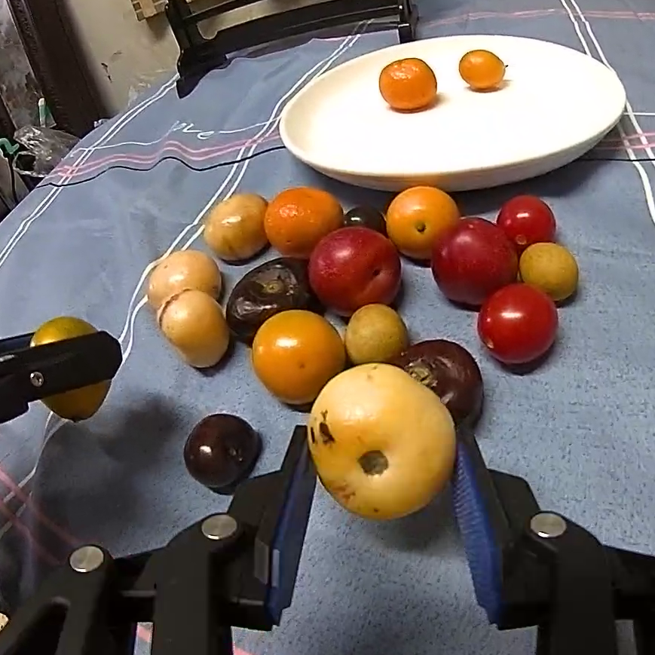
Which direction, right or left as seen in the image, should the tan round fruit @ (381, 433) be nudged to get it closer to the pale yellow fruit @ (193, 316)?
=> Left.
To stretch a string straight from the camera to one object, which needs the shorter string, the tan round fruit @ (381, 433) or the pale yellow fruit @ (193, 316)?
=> The tan round fruit.
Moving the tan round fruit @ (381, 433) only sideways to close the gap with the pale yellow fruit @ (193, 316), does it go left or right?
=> Left.
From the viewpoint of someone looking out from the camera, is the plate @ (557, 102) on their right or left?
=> Right.
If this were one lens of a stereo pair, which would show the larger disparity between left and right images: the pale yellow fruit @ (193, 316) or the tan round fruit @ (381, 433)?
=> The tan round fruit.
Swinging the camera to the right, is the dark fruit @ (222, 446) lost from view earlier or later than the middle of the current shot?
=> Earlier.
